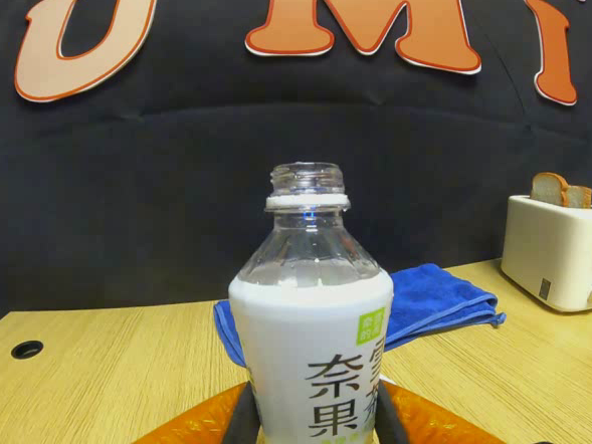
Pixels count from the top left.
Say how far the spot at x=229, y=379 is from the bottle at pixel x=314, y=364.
About 24.1 cm, straight-line.
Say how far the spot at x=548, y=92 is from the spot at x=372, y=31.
About 38.8 cm, straight-line.
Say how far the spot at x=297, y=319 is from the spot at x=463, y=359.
About 28.4 cm, straight-line.
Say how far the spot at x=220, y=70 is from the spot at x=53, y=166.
About 28.4 cm, straight-line.
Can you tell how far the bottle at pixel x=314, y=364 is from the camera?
Its depth is about 8.7 cm.
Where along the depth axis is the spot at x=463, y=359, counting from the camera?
Approximately 27.1 cm.
